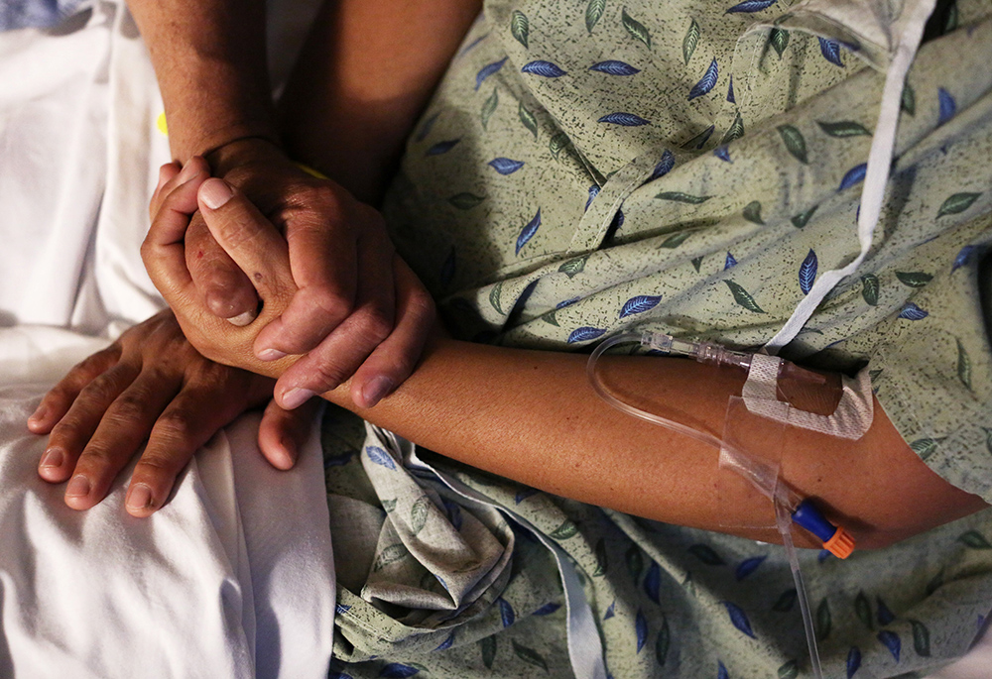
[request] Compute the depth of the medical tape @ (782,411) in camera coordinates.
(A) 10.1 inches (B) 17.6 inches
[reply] (B) 17.6 inches
